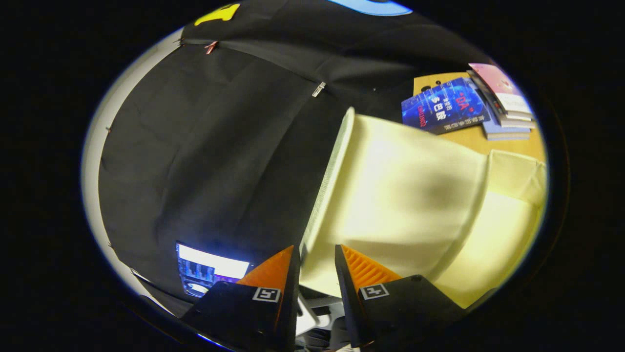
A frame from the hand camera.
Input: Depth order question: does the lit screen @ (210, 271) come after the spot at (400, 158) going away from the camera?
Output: yes
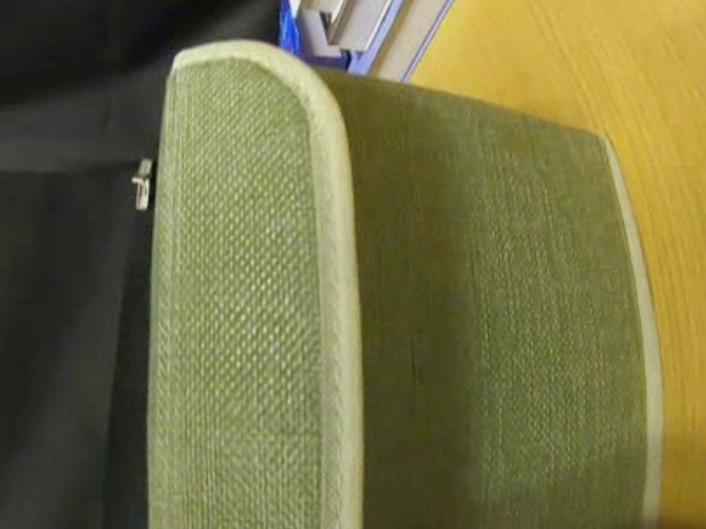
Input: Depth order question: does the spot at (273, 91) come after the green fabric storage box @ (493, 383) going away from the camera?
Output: no
